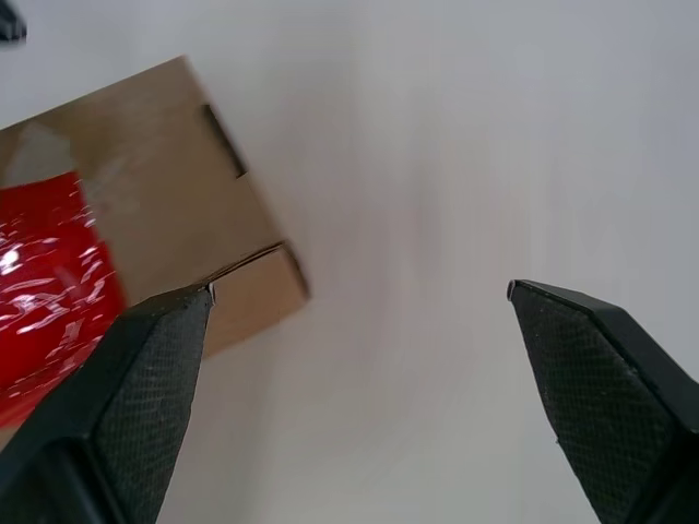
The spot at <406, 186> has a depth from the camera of 20cm.
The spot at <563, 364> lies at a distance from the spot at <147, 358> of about 7cm.
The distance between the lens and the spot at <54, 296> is 13cm.
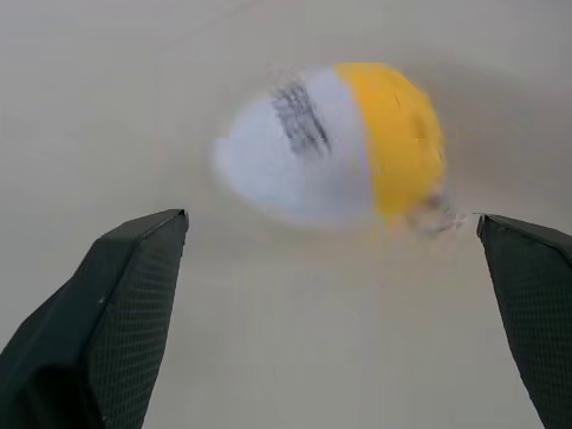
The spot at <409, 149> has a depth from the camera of 16cm.
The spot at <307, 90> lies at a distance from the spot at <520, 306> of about 10cm.
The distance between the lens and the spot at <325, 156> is 16cm.
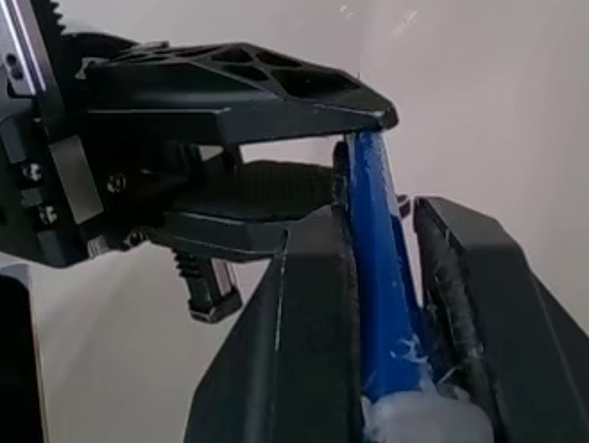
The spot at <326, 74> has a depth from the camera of 13cm.
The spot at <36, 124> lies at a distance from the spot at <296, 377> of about 11cm.
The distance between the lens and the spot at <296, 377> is 6cm.
